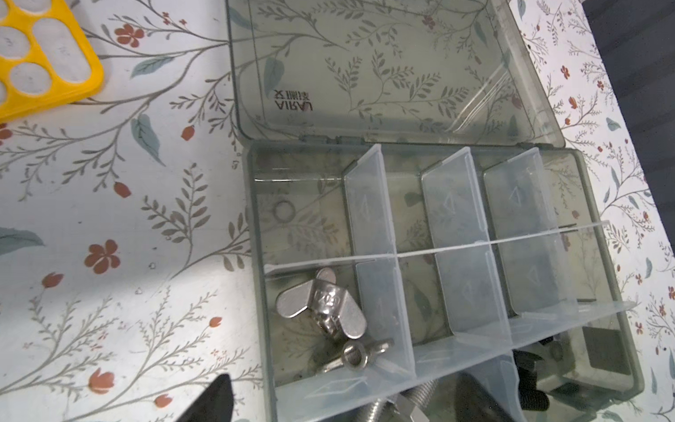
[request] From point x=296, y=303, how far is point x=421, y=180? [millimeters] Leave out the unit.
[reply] 146
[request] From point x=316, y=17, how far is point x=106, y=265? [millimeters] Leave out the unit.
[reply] 228
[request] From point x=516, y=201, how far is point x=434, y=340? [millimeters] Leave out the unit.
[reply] 130
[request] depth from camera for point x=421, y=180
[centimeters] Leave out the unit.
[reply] 25.6
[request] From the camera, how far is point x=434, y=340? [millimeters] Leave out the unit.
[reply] 230
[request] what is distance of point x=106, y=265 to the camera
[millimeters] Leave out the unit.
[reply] 168
